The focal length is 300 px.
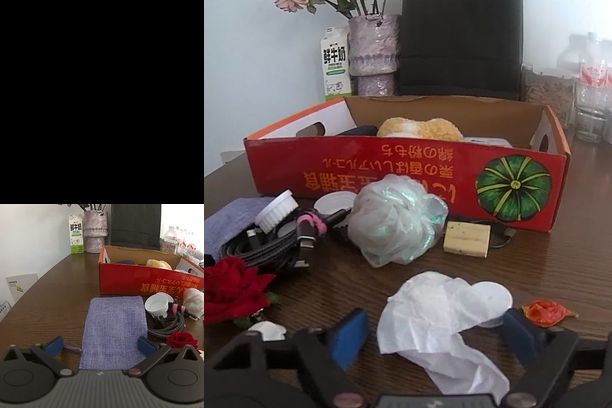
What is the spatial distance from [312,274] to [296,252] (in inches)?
0.82

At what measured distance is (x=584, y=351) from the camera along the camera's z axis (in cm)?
7.0

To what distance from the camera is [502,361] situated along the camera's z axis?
13.2cm

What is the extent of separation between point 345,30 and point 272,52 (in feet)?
1.221

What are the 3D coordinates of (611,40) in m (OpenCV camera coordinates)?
(0.427, -0.385, 0.461)

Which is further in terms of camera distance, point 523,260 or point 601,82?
point 601,82

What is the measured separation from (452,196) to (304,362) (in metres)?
0.195

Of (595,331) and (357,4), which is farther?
(357,4)

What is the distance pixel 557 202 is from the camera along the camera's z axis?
213 mm

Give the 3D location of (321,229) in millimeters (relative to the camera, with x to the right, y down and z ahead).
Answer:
(-65, 18, 215)

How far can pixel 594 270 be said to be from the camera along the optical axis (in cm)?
18.7

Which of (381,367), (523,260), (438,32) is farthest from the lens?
(438,32)

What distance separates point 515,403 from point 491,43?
605 millimetres

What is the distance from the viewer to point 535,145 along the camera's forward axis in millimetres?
370

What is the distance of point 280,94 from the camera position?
0.912 meters

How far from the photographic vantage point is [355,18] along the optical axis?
1.886ft

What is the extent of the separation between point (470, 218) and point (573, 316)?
121 mm

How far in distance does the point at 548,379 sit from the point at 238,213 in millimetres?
285

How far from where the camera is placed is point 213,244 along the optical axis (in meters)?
0.221

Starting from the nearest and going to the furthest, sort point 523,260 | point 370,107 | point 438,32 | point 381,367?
point 381,367
point 523,260
point 370,107
point 438,32

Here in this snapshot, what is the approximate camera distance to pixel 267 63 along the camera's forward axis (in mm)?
872

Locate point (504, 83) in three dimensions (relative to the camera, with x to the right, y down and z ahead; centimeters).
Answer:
(18.6, -24.9, 53.7)

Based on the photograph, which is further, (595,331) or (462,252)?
(462,252)
